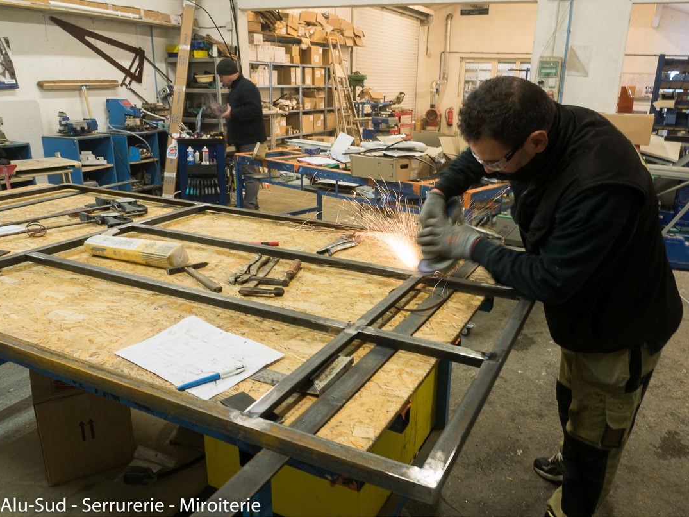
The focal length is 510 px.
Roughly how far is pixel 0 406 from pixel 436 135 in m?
7.74

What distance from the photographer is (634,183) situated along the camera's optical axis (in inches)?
51.8

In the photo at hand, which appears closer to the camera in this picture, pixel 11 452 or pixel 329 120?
pixel 11 452

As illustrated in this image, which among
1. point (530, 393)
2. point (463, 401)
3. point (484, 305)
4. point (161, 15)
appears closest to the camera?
point (463, 401)

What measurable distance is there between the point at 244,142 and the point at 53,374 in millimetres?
5472

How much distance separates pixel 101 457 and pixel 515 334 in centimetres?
204

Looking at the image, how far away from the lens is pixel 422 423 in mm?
2296

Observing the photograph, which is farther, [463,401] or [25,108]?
[25,108]

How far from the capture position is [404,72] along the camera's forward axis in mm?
14184

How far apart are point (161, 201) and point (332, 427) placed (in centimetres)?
241

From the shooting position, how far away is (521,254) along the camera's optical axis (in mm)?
1541

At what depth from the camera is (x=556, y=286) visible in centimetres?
141

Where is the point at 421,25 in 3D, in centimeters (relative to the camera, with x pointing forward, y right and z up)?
(1448, 220, 667)

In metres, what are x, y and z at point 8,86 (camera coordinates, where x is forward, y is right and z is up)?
(6.20, -4.10, 2.10)

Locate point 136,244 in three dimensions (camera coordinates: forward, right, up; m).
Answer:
(2.16, -0.89, 0.06)

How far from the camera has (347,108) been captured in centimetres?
1064

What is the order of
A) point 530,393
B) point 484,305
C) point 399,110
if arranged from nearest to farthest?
point 484,305 → point 530,393 → point 399,110

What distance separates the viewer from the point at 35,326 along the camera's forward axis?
162 cm

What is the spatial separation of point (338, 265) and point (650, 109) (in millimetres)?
11234

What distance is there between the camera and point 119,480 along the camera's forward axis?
7.91 ft

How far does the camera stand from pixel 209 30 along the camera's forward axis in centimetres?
801

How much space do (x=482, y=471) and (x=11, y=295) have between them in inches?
87.4

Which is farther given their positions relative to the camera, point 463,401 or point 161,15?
point 161,15
